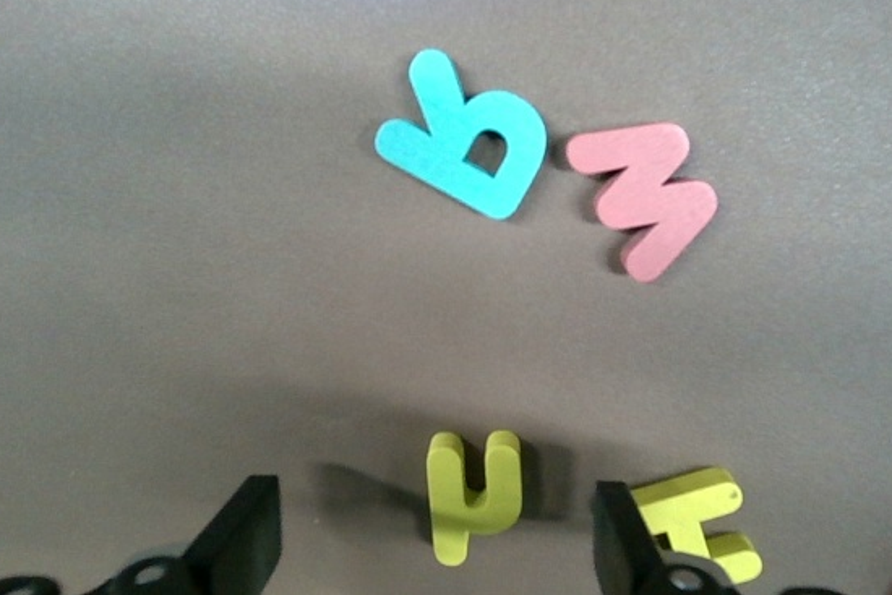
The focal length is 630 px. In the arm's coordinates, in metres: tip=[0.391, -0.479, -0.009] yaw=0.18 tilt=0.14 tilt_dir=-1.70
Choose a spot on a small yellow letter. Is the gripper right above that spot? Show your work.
Small yellow letter: at (472, 495)
Going straight down, the gripper lands at: (437, 518)
Error right in the image ≈ 0.009 m
Error up in the image ≈ 0.009 m
Image right, in the arm's axes = (cos(yaw), sin(yaw)) = (cos(0.18), sin(0.18)) = (0.984, 0.179)
Image up, in the arm's axes = (-sin(yaw), cos(yaw)) = (-0.179, 0.984)
Move = error right × image right + error up × image up = 0.009 × (0.984, 0.179) + 0.009 × (-0.179, 0.984) = (0.007, 0.010) m
New position = tip + move = (0.391, -0.479) + (0.007, 0.010) = (0.398, -0.469) m
Distance to move = √(0.007² + 0.010²) = 0.012 m
Lined up (within 0.02 m)? 0.012 < 0.02, so yes
